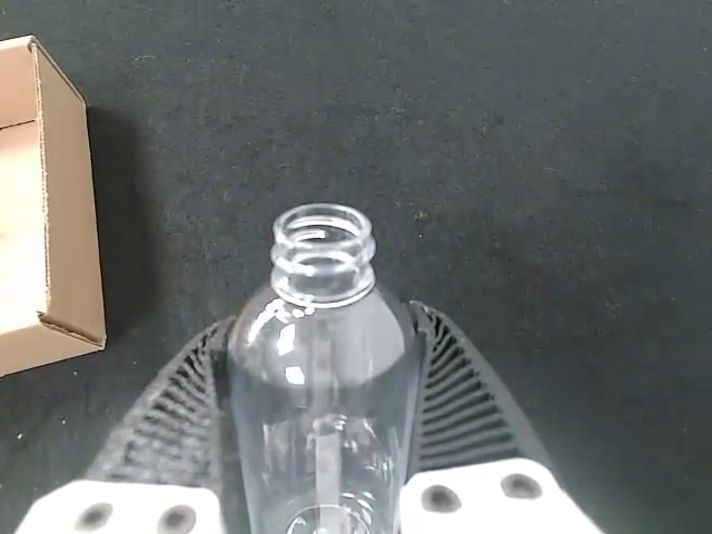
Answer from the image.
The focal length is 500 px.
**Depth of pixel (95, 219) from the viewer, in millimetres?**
263 mm.

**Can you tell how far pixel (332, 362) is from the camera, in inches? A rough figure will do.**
4 in.

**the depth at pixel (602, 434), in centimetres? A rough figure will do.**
21 cm.

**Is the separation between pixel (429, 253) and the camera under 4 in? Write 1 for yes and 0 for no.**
0

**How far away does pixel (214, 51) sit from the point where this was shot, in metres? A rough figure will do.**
0.30 m.

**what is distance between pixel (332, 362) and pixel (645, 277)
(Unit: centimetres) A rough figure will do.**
18 cm.

